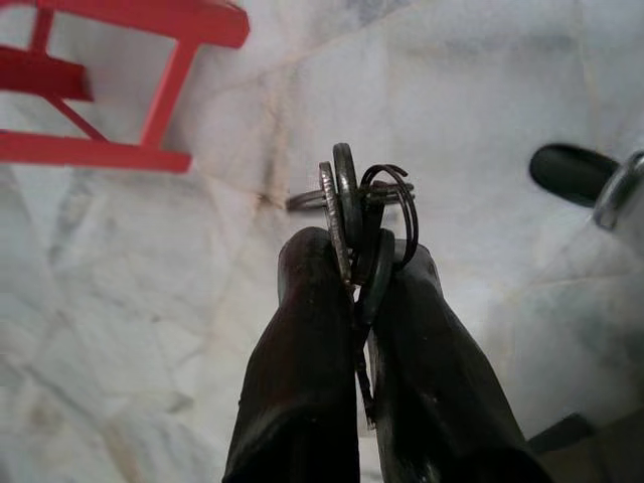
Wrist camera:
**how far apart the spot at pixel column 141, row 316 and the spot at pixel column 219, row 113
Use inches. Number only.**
22.1

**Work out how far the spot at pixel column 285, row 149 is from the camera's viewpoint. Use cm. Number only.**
74.5

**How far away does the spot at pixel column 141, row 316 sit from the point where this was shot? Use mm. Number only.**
1023

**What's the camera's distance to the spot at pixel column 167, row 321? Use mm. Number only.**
988

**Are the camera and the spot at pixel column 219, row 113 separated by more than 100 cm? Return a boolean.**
False

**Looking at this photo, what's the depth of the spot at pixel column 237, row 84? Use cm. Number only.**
75.2

